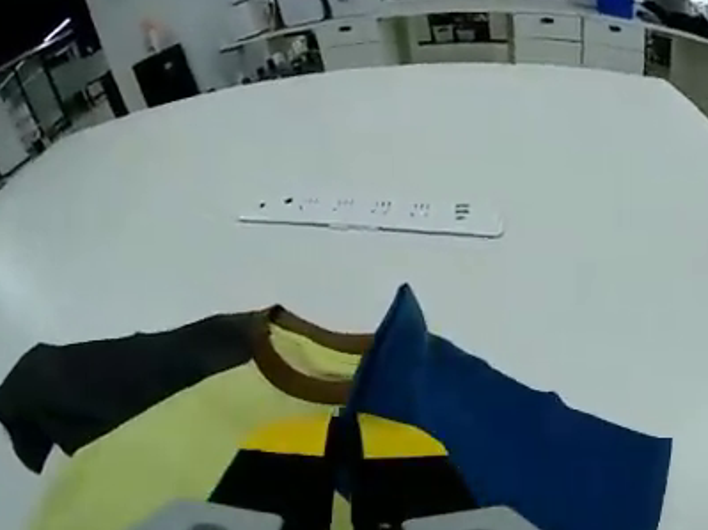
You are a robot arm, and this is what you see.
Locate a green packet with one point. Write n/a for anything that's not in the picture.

n/a

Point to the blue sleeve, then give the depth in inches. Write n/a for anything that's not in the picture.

(504, 433), 7.9 inches

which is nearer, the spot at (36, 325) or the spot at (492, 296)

The spot at (492, 296) is closer to the camera.

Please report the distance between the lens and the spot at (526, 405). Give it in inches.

It's roughly 8.4 inches from the lens.

